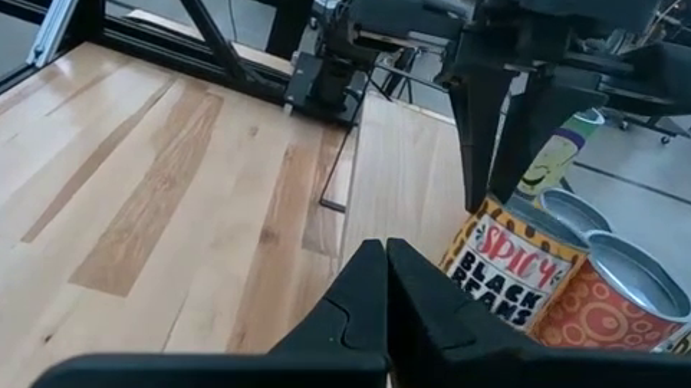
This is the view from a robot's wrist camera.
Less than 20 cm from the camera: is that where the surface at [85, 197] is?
No.
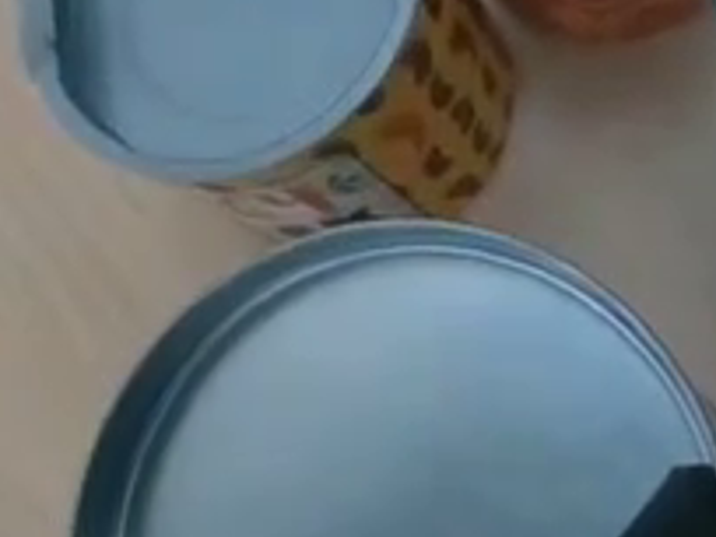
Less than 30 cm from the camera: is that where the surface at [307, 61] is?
Yes.
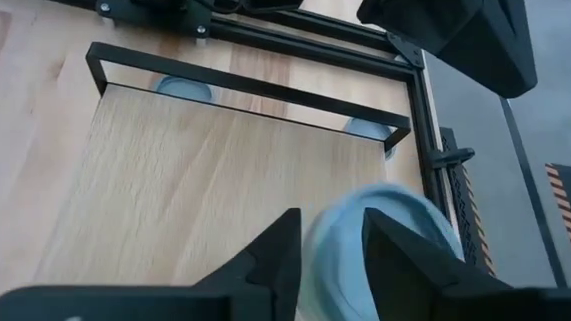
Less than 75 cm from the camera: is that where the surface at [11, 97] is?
Yes.
